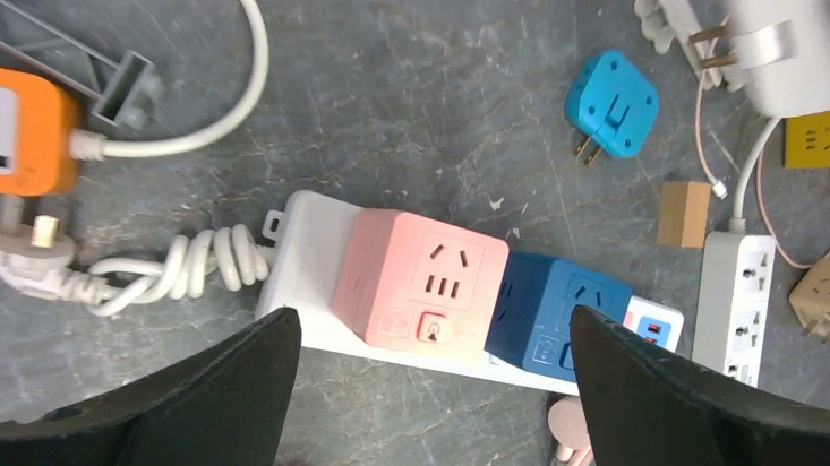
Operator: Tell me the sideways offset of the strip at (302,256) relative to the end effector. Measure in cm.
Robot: 6.6 centimeters left.
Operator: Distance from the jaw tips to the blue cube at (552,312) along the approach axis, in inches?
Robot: 2.1 inches.
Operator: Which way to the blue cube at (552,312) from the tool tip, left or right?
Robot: Right.
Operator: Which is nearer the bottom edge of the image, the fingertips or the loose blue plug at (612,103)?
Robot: The fingertips.
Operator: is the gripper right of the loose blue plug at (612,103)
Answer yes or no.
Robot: No.
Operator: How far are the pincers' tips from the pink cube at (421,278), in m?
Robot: 0.063 meters.
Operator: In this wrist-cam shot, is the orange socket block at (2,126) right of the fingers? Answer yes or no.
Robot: No.
